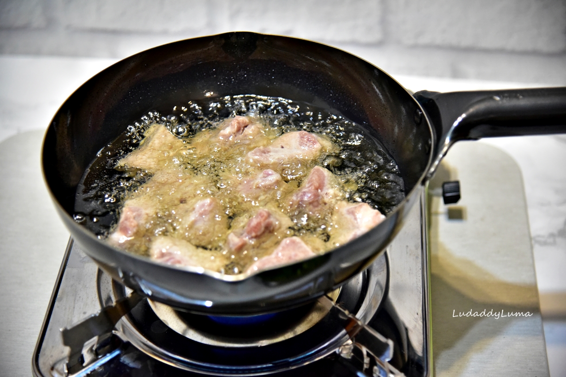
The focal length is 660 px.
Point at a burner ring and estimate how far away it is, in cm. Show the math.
Location: (242, 334)
Edge pixels: (159, 318), (327, 312)
Apparent size = √((327 - 159)² + (318 - 312)²) = 168 px
True size ≈ 9.9 cm
Distance from the camera = focal length · true size / apparent size = 660 · 9.9 / 168 = 38.9 cm
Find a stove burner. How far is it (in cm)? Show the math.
Location: (247, 338)
Edge pixels: (127, 340), (374, 313)
Apparent size = √((374 - 127)² + (340 - 313)²) = 248 px
True size ≈ 14.4 cm
Distance from the camera = focal length · true size / apparent size = 660 · 14.4 / 248 = 38.3 cm
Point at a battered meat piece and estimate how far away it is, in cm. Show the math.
Location: (288, 149)
Edge pixels: (248, 159), (327, 141)
Apparent size = √((327 - 248)² + (159 - 141)²) = 81 px
True size ≈ 5.3 cm
Distance from the camera = focal length · true size / apparent size = 660 · 5.3 / 81 = 43.2 cm
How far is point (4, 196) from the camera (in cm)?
51.6
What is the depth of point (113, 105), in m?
0.445
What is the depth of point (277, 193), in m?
0.408
